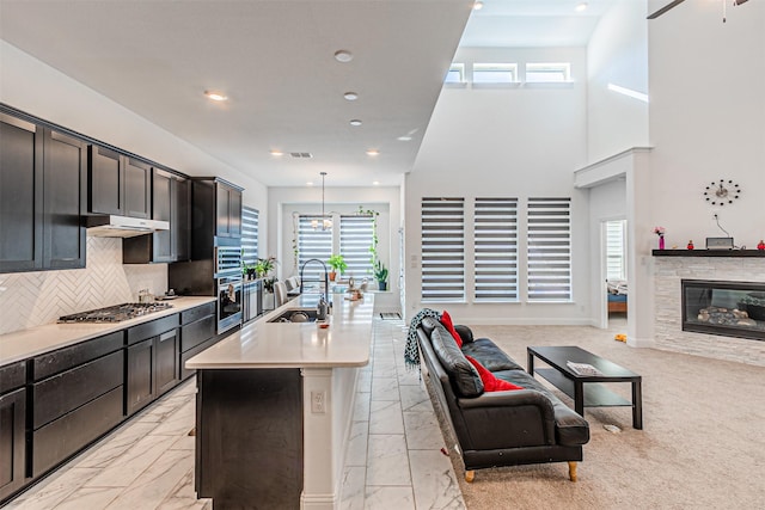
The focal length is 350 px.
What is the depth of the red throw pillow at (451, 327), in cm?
354.1
